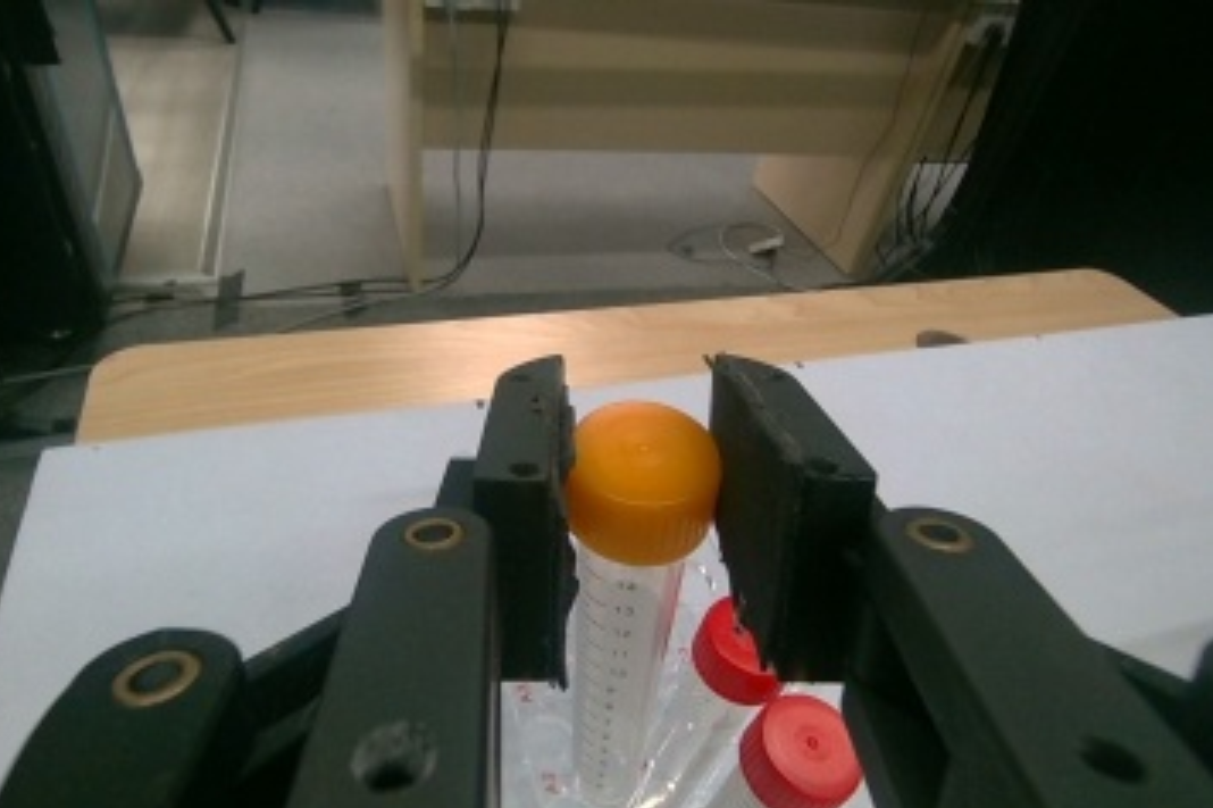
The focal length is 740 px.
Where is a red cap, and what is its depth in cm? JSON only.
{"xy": [724, 652], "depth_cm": 15.0}
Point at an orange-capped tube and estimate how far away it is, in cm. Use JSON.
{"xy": [645, 475], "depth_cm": 9.9}
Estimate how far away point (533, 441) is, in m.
0.085
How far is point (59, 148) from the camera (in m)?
1.148
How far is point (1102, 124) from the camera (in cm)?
123.9
